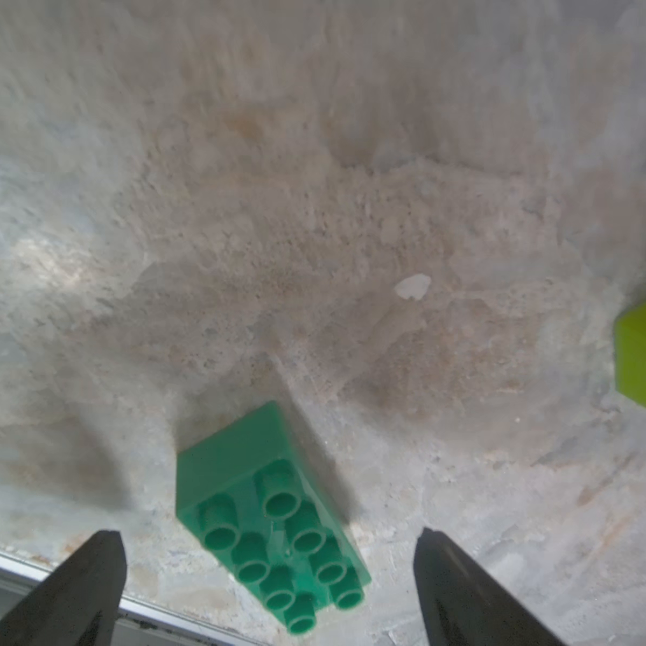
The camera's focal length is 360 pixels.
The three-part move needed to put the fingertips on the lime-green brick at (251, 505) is 0.5 centimetres to the left, 1.9 centimetres up and 0.4 centimetres back.
